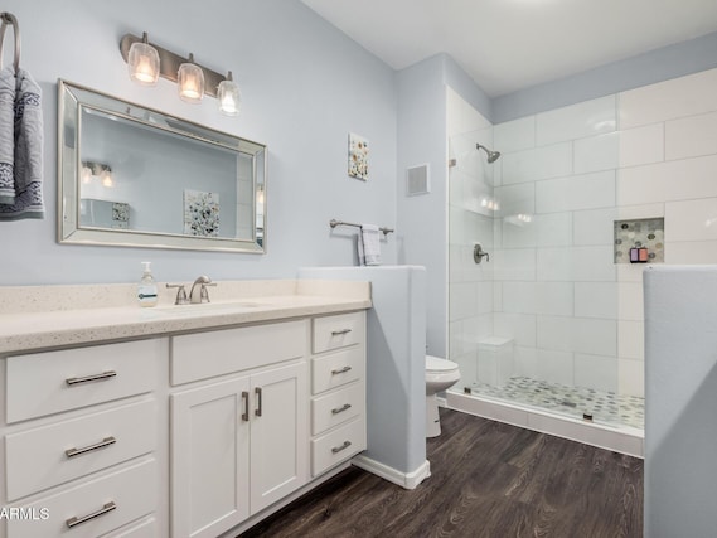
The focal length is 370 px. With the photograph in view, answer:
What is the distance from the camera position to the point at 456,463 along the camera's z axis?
1.93 meters

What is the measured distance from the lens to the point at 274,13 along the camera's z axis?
2141 mm

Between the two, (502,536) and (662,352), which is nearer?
(662,352)

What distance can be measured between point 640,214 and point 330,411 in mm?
2661

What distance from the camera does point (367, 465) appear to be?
1848 millimetres

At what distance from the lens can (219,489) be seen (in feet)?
4.09

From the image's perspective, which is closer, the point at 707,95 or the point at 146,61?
the point at 146,61

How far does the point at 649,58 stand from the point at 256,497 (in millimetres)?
3802

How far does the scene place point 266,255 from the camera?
209cm

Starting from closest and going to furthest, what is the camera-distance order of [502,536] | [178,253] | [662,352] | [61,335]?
[61,335] < [662,352] < [502,536] < [178,253]

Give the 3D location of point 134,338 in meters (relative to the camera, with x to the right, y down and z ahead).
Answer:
(-0.63, 0.19, 1.05)

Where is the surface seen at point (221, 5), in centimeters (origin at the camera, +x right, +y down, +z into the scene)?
(-69, -132, 188)

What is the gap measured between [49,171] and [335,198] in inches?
59.5

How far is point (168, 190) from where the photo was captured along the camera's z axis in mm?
1708

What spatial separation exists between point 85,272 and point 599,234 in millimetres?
3103

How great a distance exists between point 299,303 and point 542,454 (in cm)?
155

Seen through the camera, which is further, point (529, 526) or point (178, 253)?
point (178, 253)

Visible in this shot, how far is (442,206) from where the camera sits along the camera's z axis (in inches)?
110

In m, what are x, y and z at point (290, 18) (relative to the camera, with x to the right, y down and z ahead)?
(-0.41, -1.50, 2.24)

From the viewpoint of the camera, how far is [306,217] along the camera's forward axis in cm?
232

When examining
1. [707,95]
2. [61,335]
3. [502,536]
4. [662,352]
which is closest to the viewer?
[61,335]

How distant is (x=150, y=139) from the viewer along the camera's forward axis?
165 cm

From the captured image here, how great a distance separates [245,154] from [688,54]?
3178 millimetres
